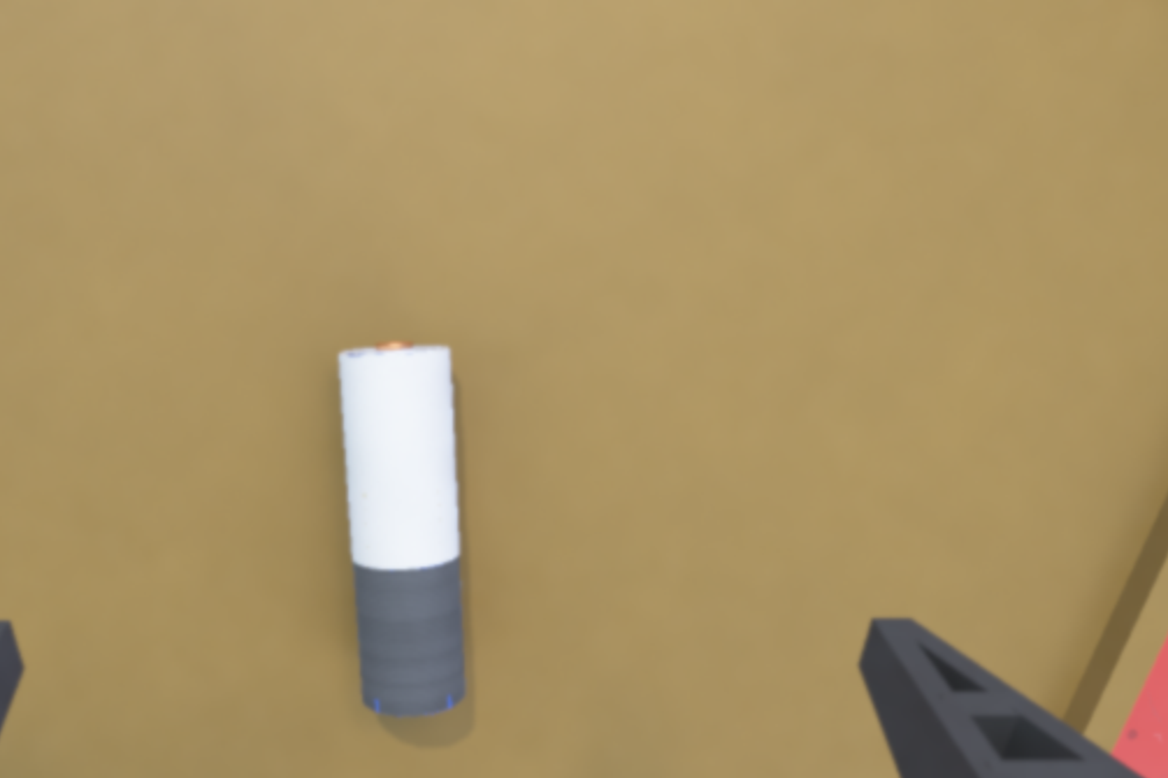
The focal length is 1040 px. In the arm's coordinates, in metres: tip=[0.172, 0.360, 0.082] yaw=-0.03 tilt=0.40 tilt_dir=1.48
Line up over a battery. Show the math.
Battery: pixel (405, 526)
Going straight down, the gripper lands at: (435, 528)
Offset right in the picture ≈ -0.005 m
Offset up in the picture ≈ 0.001 m
Picture right, in the arm's axes = (cos(yaw), sin(yaw)) = (cos(-0.03), sin(-0.03)) = (1.000, -0.030)
Picture up, in the arm's axes = (-sin(yaw), cos(yaw)) = (0.030, 1.000)
Move = offset right × picture right + offset up × picture up = -0.005 × (1.000, -0.030) + 0.001 × (0.030, 1.000) = (-0.005, 0.001) m
Goal = tip + move = (0.172, 0.360) + (-0.005, 0.001) = (0.167, 0.361) m
Length of the move = √((-0.005)² + 0.001²) = 0.005 m
Lined up already (within 0.02 m)? 0.005 < 0.02, so yes
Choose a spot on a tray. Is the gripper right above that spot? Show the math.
Tray: pixel (674, 428)
Going straight down, the gripper lands at: (435, 528)
Offset right in the picture ≈ 0.050 m
Offset up in the picture ≈ 0.016 m
Picture right, in the arm's axes = (cos(yaw), sin(yaw)) = (cos(-0.03), sin(-0.03)) = (1.000, -0.030)
Picture up, in the arm's axes = (-sin(yaw), cos(yaw)) = (0.030, 1.000)
Move = offset right × picture right + offset up × picture up = 0.050 × (1.000, -0.030) + 0.016 × (0.030, 1.000) = (0.050, 0.015) m
Goal = tip + move = (0.172, 0.360) + (0.050, 0.015) = (0.222, 0.375) m
Length of the move = √(0.050² + 0.015²) = 0.052 m
Lined up (within 0.02 m)? 0.052 ≥ 0.02, so no
